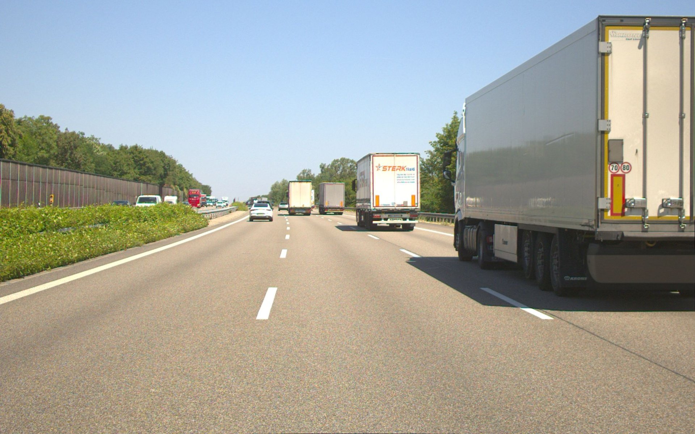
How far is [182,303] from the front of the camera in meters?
18.6

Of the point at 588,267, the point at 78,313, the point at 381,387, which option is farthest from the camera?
the point at 588,267

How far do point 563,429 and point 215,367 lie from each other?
4.16 meters

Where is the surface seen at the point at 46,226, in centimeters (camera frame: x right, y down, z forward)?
(-751, 36, 3117)

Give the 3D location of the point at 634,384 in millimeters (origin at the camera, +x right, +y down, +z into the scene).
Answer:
(2455, 1448, 10513)

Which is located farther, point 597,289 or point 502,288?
point 502,288

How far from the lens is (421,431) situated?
8.39m

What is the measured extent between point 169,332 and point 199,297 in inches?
197

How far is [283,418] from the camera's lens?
879 centimetres

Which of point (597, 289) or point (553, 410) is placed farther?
point (597, 289)

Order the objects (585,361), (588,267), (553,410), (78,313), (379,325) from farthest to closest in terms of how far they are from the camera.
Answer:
(588,267), (78,313), (379,325), (585,361), (553,410)

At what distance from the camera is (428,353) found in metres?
12.8

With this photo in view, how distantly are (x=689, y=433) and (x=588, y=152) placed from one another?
10.2m

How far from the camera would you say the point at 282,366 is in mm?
11633

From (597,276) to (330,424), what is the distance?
10.3 metres

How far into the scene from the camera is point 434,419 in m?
8.86

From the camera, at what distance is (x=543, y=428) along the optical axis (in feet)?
27.6

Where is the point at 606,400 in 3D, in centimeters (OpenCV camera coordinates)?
(205, 147, 973)

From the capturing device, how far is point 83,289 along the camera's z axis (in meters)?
21.4

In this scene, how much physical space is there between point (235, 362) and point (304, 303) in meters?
6.83

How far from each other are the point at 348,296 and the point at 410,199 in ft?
141

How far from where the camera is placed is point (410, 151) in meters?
62.8
